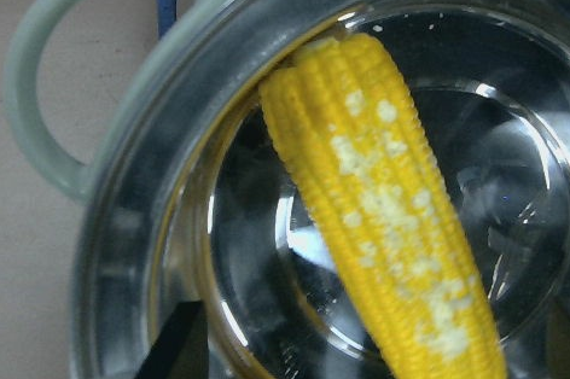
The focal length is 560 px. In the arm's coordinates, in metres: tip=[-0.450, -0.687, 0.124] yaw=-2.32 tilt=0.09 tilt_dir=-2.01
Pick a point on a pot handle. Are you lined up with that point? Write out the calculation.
Pot handle: at (56, 164)
Spot straight below the gripper: (358, 271)
Gap right in the image ≈ -0.084 m
Gap up in the image ≈ 0.046 m
Image right, in the arm's axes = (cos(yaw), sin(yaw)) = (cos(-2.32), sin(-2.32)) = (-0.681, -0.732)
Image up, in the arm's axes = (-sin(yaw), cos(yaw)) = (0.732, -0.681)
Move = gap right × image right + gap up × image up = -0.084 × (-0.681, -0.732) + 0.046 × (0.732, -0.681) = (0.091, 0.030) m
Target = tip + move = (-0.450, -0.687) + (0.091, 0.030) = (-0.359, -0.657) m
Distance to move = √(0.091² + 0.030²) = 0.096 m
Lined up (within 0.02 m)? 0.096 ≥ 0.02, so no
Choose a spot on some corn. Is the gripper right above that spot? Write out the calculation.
Corn: at (341, 115)
Spot straight below the gripper: (358, 271)
Gap right in the image ≈ -0.005 m
Gap up in the image ≈ 0.055 m
Image right, in the arm's axes = (cos(yaw), sin(yaw)) = (cos(-2.32), sin(-2.32)) = (-0.681, -0.732)
Image up, in the arm's axes = (-sin(yaw), cos(yaw)) = (0.732, -0.681)
Move = gap right × image right + gap up × image up = -0.005 × (-0.681, -0.732) + 0.055 × (0.732, -0.681) = (0.044, -0.034) m
Target = tip + move = (-0.450, -0.687) + (0.044, -0.034) = (-0.406, -0.721) m
Distance to move = √(0.044² + (-0.034)²) = 0.056 m
Lined up (within 0.02 m)? 0.056 ≥ 0.02, so no
